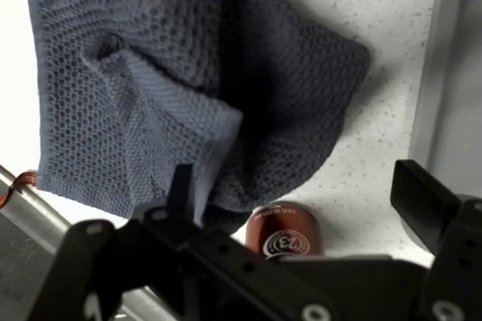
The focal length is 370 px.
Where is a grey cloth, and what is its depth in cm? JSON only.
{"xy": [194, 77], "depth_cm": 15.9}
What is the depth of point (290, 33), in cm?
17.7
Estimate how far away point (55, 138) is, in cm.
25.0
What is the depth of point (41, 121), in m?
0.241
